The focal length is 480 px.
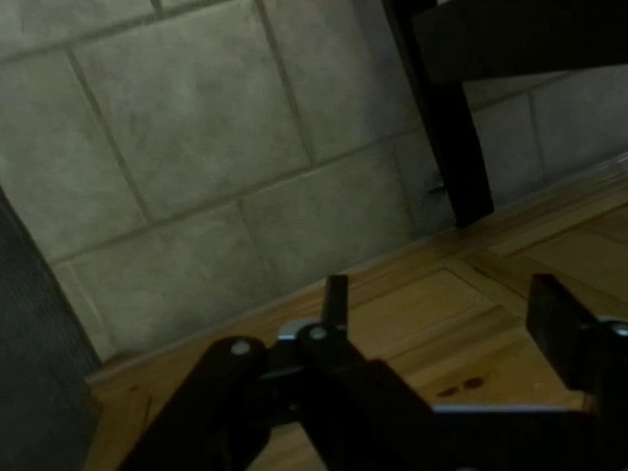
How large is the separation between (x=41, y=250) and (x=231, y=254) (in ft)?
1.048

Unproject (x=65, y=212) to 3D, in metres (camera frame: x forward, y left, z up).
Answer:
(0.872, 0.429, 0.039)

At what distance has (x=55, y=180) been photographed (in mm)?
861

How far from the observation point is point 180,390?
0.103m

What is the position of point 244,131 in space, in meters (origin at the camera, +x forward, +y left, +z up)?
(0.884, 0.124, 0.189)

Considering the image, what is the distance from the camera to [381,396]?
0.295 feet

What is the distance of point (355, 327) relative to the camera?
0.738 meters

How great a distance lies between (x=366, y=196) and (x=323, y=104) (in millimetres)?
193

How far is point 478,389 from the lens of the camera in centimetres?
52.7

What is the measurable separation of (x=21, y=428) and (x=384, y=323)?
69.7 cm

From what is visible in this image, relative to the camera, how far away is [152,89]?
84.9 cm

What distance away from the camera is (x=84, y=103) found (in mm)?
843

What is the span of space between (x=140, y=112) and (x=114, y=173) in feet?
0.381

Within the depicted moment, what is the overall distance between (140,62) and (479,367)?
2.362 ft

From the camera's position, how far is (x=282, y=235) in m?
0.929

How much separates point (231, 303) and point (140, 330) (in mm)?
170

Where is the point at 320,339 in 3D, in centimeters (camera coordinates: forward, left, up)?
(12.0, -0.2, -2.6)

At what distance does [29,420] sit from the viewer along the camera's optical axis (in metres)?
0.914
